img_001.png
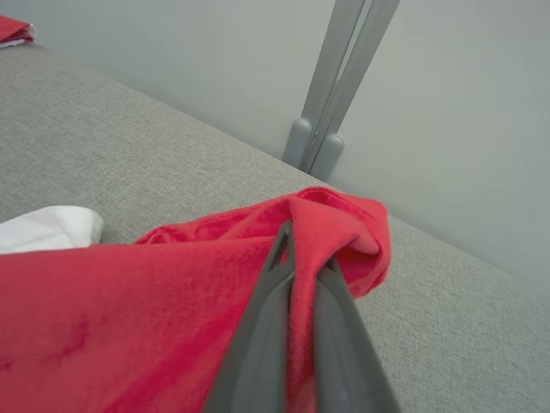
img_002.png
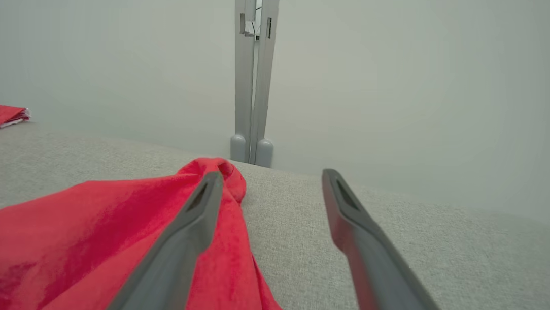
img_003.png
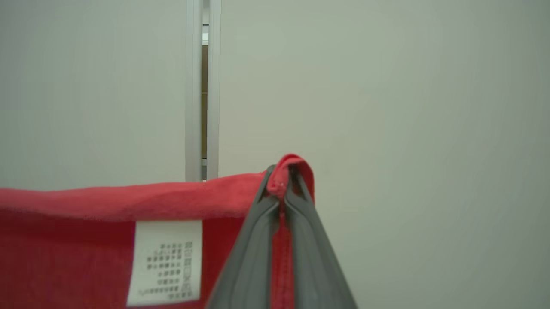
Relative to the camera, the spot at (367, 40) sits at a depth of five hundred nineteen millimetres.
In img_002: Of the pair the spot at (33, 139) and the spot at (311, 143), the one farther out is the spot at (311, 143).
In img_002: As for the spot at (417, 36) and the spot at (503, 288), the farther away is the spot at (417, 36).
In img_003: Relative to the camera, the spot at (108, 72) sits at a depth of five hundred twenty-two millimetres.
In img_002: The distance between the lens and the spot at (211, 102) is five hundred seventy-seven millimetres.
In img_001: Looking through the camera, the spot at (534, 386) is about two hundred two millimetres away.
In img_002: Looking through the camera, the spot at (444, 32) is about four hundred twenty-seven millimetres away.
